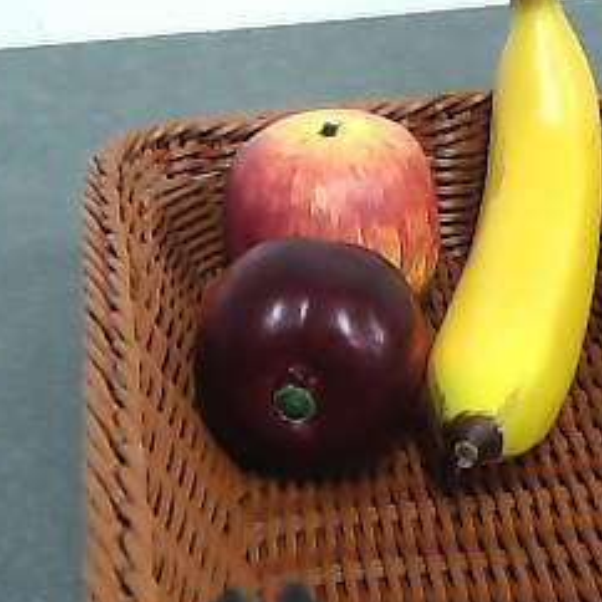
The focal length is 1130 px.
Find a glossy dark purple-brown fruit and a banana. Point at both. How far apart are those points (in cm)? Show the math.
Glossy dark purple-brown fruit: at (314, 324), depth ~ 28.8 cm
Banana: at (503, 359), depth ~ 29.2 cm
Difference across the image ~ 5.0 cm
Depth difference = 29.2 - 28.8 = 0.4 cm
Straight-line distance = sqrt(difference across the image**2 + depth difference**2) = sqrt(5.0**2 + 0.4**2) = 5.0 cm
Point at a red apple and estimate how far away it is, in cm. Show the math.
Pixel: (332, 172)
Edge pixels: (230, 171), (436, 210)
Size in the image = sqrt((436 - 230)**2 + (210 - 171)**2) = 210 px
Real size ~ 6.6 cm
Distance = focal length * real size / size in the image = 1130 * 6.6 / 210 = 35.5 cm
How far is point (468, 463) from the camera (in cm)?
27.6
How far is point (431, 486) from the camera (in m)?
0.312
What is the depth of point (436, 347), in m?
0.304
